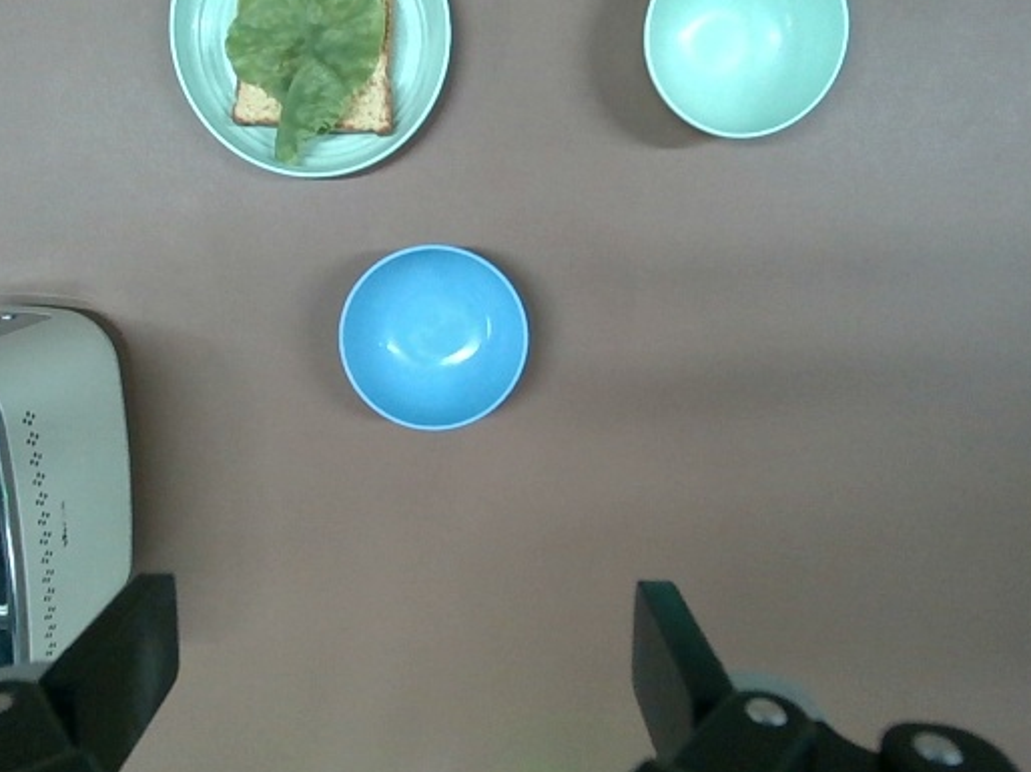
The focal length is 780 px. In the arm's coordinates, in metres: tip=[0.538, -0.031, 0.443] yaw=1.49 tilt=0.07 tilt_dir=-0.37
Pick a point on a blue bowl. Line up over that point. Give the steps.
Blue bowl: pixel (434, 329)
Spot straight below the gripper: (453, 323)
Offset right in the picture ~ -0.015 m
Offset up in the picture ~ -0.005 m
Picture right, in the arm's axes = (cos(yaw), sin(yaw)) = (cos(1.49), sin(1.49)) = (0.081, 0.997)
Picture up, in the arm's axes = (-sin(yaw), cos(yaw)) = (-0.997, 0.081)
Move = offset right * picture right + offset up * picture up = -0.015 * (0.081, 0.997) + (-0.005) * (-0.997, 0.081) = (0.004, -0.015) m
Target = tip + move = (0.538, -0.031) + (0.004, -0.015) = (0.542, -0.046) m
Length of the move = sqrt(0.004**2 + (-0.015)**2) = 0.016 m
Lined up already (within 0.02 m)? 0.016 < 0.02, so yes
